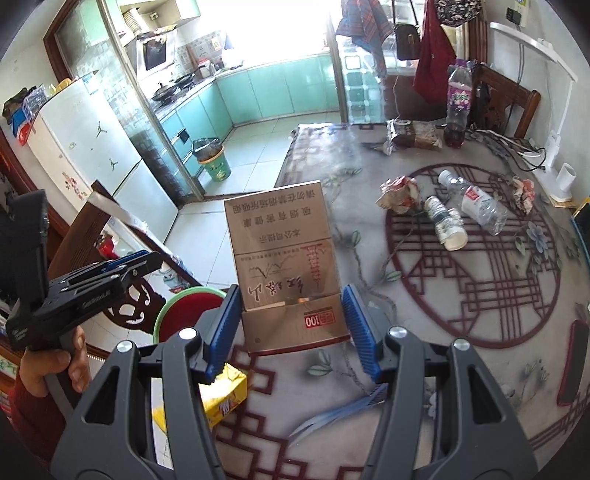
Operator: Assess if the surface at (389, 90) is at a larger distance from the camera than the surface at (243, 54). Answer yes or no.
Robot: no
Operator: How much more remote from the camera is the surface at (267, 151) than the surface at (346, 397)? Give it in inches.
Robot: 72.9
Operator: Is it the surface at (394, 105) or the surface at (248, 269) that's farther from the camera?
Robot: surface at (394, 105)
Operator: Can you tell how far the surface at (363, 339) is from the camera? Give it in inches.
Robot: 3.2
